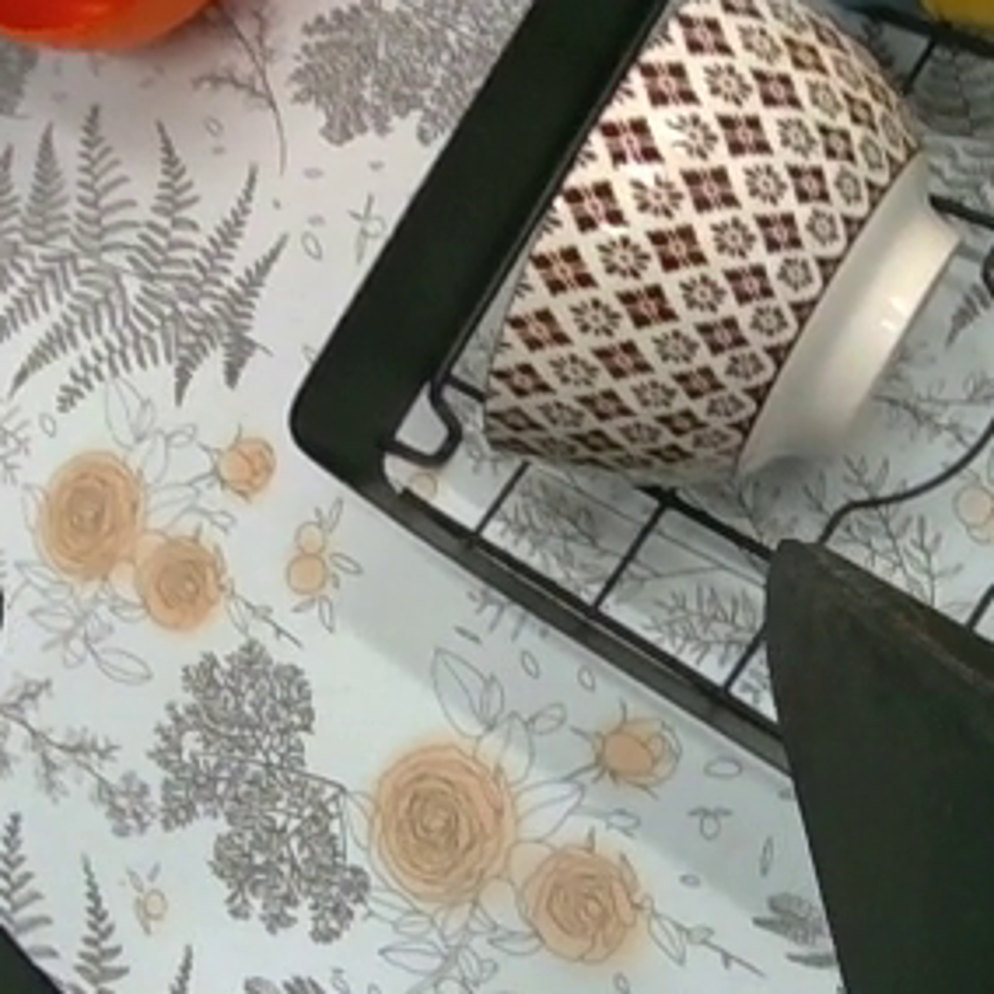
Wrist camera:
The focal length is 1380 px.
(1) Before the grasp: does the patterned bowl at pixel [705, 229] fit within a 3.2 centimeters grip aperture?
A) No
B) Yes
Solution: A
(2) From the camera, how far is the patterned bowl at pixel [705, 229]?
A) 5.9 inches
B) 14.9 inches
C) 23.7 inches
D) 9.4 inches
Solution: D
